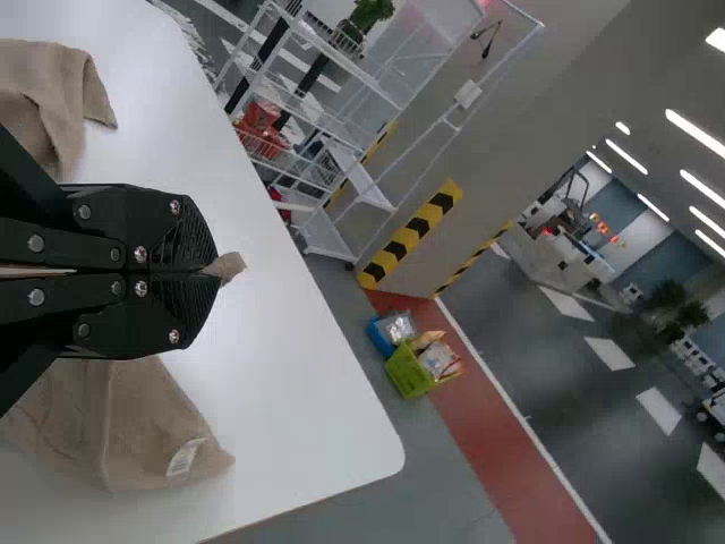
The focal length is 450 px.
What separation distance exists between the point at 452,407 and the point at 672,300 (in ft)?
26.174

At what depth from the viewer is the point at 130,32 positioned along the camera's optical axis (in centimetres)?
87.5

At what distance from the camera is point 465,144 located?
7.684 ft

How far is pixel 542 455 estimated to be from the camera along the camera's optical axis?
2666 millimetres

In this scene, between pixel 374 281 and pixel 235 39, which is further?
pixel 235 39

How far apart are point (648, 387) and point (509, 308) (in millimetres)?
3583

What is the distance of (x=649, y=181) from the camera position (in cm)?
809.0

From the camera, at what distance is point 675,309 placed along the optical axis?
27.329ft

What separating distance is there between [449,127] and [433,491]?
5.853 ft

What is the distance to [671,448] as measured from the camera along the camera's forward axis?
4.844 meters

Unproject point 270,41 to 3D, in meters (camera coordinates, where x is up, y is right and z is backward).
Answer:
(1.217, -0.518, -2.361)

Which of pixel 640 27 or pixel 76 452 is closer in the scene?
pixel 76 452

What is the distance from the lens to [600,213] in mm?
8162

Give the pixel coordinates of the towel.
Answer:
[225,268]

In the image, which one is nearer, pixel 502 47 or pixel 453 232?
pixel 502 47

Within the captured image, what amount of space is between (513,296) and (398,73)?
129.79 inches

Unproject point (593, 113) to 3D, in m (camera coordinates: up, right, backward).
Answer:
(0.846, 1.223, -2.403)

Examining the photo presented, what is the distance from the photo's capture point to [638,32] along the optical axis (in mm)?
2069
